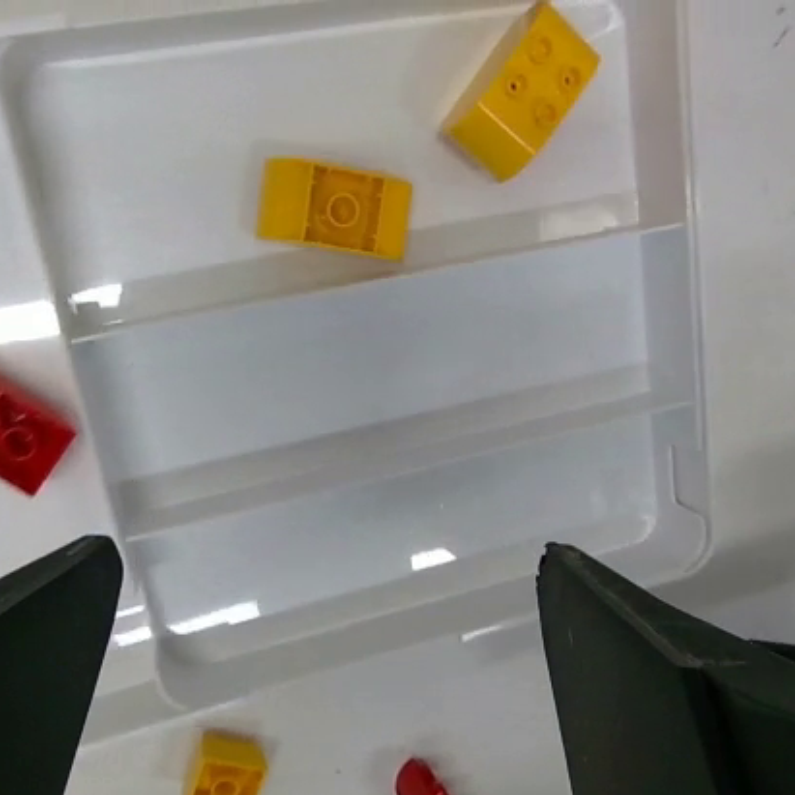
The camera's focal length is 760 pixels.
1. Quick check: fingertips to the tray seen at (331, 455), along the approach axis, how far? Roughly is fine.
Approx. 14 cm
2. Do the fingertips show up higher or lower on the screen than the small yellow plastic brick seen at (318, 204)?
Lower
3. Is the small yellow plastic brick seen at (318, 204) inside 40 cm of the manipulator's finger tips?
Yes
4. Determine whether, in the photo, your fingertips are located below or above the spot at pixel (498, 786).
Above
